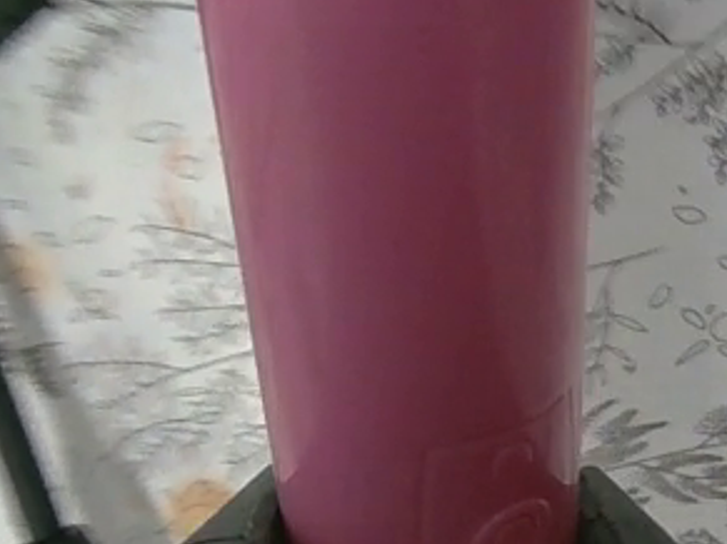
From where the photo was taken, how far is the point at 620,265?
0.251 m

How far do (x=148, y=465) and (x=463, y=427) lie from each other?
0.703 ft

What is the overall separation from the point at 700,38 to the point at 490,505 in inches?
6.27

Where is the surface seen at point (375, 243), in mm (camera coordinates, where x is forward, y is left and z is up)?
(90, -1, 2)

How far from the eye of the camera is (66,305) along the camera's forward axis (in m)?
0.288

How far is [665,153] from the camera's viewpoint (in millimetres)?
241

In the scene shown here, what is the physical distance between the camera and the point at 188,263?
27.6cm

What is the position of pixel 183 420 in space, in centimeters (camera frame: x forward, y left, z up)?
(29.1, 4.7, -4.0)

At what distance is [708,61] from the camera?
0.233 meters

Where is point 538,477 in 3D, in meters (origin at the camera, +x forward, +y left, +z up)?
(0.106, -0.018, -0.021)

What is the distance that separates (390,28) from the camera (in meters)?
0.081

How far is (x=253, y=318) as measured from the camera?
0.342ft

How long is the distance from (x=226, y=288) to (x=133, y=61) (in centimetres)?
5.8

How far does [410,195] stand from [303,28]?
15 millimetres

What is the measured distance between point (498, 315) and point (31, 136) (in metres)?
0.207

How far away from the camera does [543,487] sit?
107 mm

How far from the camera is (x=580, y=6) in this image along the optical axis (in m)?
0.087
